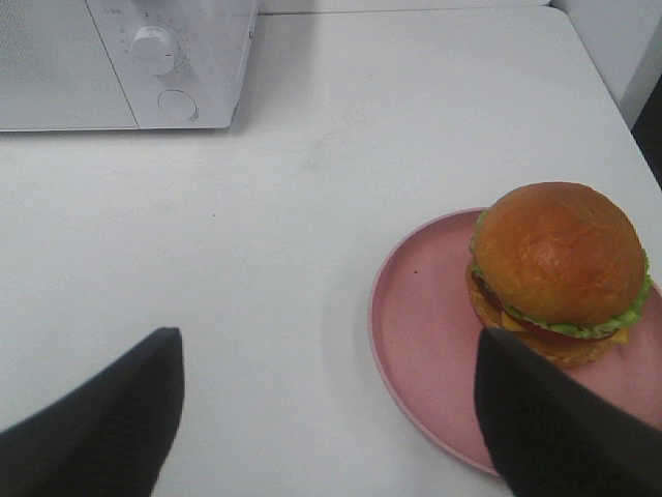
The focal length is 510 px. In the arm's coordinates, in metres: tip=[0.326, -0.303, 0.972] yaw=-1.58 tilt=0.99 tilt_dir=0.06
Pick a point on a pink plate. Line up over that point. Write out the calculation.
Pink plate: at (424, 310)
Where the gripper would land: below the image
Gap right in the image ≈ 0.053 m
Gap up in the image ≈ 0.131 m
Image right, in the arm's axes = (cos(yaw), sin(yaw)) = (cos(-1.58), sin(-1.58)) = (-0.009, -1.000)
Image up, in the arm's axes = (-sin(yaw), cos(yaw)) = (1.000, -0.009)
Move = gap right * image right + gap up * image up = 0.053 * (-0.009, -1.000) + 0.131 * (1.000, -0.009) = (0.131, -0.054) m
Goal = tip + move = (0.326, -0.303) + (0.131, -0.054) = (0.457, -0.357) m
Distance to move = sqrt(0.131^2 + (-0.054)^2) = 0.142 m
Lined up before the move (within 0.02 m)? 0.142 >= 0.02, so no
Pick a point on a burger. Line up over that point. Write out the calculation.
Burger: at (559, 268)
Where the gripper would land: below the image
Gap right in the image ≈ 0.125 m
Gap up in the image ≈ 0.115 m
Image right, in the arm's axes = (cos(yaw), sin(yaw)) = (cos(-1.58), sin(-1.58)) = (-0.009, -1.000)
Image up, in the arm's axes = (-sin(yaw), cos(yaw)) = (1.000, -0.009)
Move = gap right * image right + gap up * image up = 0.125 * (-0.009, -1.000) + 0.115 * (1.000, -0.009) = (0.114, -0.126) m
Goal = tip + move = (0.326, -0.303) + (0.114, -0.126) = (0.440, -0.429) m
Distance to move = sqrt(0.114^2 + (-0.126)^2) = 0.170 m
Lined up before the move (within 0.02 m)? 0.170 >= 0.02, so no
